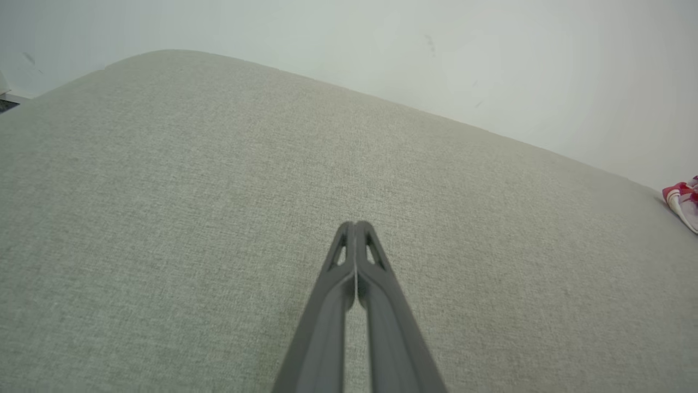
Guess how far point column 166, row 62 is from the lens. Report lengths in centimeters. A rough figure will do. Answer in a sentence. Point column 166, row 62 sits 34 cm from the camera.
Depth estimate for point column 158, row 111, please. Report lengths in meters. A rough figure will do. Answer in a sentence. The range from the camera to point column 158, row 111 is 0.24 m.
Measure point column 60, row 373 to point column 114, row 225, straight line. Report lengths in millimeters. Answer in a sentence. The estimated distance from point column 114, row 225 to point column 60, row 373 is 76 mm.
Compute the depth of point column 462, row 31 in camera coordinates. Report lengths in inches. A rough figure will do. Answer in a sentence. From the lens, point column 462, row 31 is about 20 in away.
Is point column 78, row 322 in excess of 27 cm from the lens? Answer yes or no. No
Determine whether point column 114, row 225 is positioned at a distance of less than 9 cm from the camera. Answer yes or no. No
